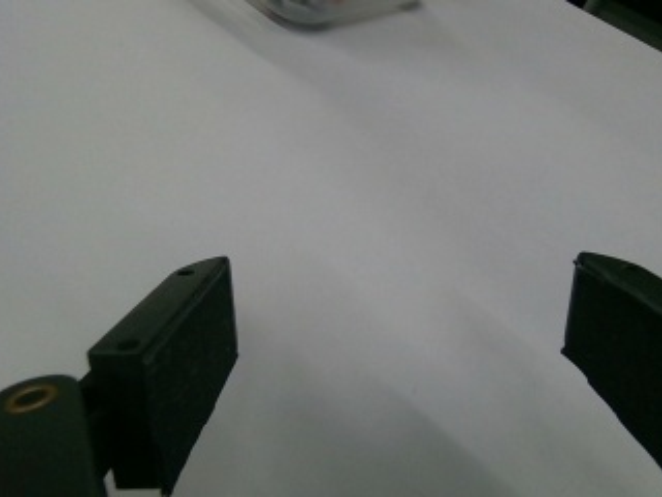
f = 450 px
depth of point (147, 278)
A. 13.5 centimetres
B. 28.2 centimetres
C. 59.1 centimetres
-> A
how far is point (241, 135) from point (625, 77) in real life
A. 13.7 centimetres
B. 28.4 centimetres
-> B
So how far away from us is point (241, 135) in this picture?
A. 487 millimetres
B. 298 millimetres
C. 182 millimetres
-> C
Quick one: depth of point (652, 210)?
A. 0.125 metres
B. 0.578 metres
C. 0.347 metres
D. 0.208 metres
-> D
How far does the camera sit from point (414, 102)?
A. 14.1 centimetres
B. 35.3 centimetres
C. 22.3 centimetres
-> C
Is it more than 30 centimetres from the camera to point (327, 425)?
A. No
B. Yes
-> A
